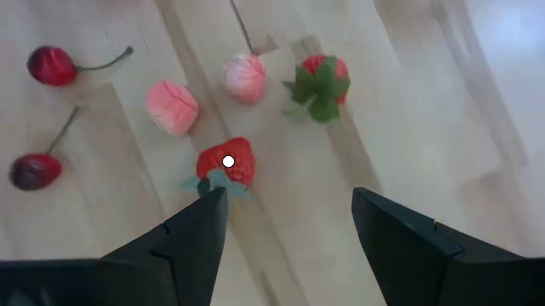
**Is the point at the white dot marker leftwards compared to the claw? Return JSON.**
{"answer": true}

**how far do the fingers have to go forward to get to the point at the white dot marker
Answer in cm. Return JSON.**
{"answer_cm": 4.3}

